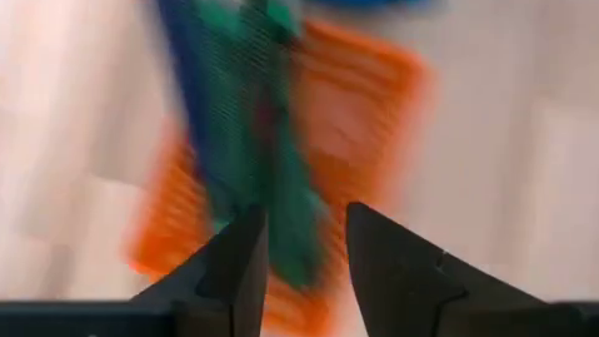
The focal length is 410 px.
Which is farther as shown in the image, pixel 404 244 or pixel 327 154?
pixel 327 154

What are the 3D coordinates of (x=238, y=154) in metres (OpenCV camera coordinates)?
(-0.031, -0.007, 0.200)

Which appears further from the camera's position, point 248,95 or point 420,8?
point 420,8

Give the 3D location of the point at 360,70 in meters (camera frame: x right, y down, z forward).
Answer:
(0.034, -0.055, 0.227)

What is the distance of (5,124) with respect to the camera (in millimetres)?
269

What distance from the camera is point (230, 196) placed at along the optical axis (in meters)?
0.210

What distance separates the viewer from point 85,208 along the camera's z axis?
26.5 cm

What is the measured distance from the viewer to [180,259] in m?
0.223

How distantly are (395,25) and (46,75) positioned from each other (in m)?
0.240

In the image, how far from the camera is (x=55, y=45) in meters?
0.269

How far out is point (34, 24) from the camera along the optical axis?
0.886 feet

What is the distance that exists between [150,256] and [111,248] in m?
0.072

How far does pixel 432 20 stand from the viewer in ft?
0.851

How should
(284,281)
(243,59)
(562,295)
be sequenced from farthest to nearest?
1. (562,295)
2. (284,281)
3. (243,59)

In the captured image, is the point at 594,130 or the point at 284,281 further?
the point at 594,130

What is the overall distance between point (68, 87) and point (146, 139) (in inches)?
2.73

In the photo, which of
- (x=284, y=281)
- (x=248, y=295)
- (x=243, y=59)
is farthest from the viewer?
(x=284, y=281)

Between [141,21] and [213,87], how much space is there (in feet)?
0.419

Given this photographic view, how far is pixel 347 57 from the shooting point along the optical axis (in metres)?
0.218

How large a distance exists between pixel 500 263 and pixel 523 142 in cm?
7.5

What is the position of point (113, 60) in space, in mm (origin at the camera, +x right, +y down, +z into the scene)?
(-128, -74, 267)

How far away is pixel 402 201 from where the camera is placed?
25.7cm

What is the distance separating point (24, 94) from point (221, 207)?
178 millimetres
